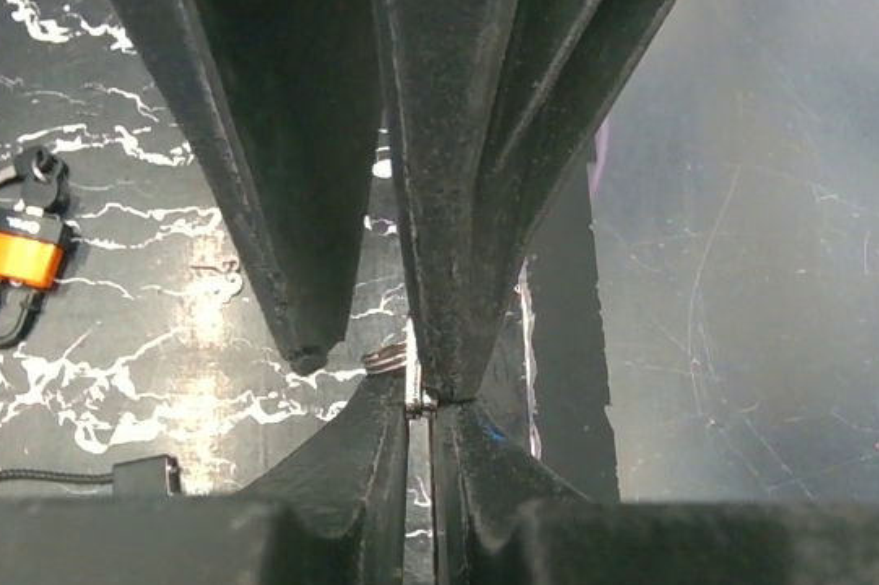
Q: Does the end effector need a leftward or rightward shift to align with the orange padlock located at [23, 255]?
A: To bring the tool in line with the orange padlock located at [23, 255], nudge it left.
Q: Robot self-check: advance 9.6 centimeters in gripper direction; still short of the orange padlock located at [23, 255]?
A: yes
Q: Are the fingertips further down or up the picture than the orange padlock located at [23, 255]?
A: The fingertips are further down in the picture.
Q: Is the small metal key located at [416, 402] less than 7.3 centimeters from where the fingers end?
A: yes
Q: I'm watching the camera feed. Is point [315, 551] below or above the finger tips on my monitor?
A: Point [315, 551] appears below the finger tips in the photo.
